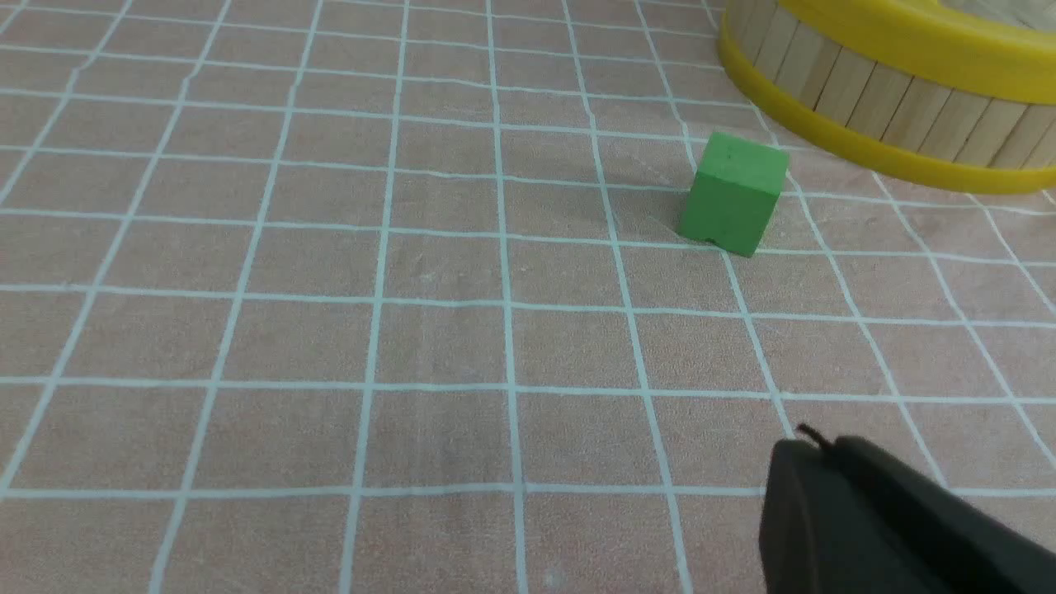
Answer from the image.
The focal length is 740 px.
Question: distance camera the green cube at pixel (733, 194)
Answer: about 30.1 centimeters

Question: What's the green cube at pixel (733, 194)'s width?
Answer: about 3.4 centimeters

